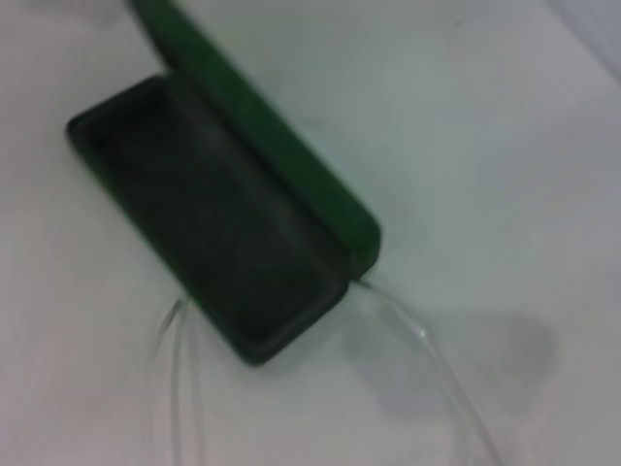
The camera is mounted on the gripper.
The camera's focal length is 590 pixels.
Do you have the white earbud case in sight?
No
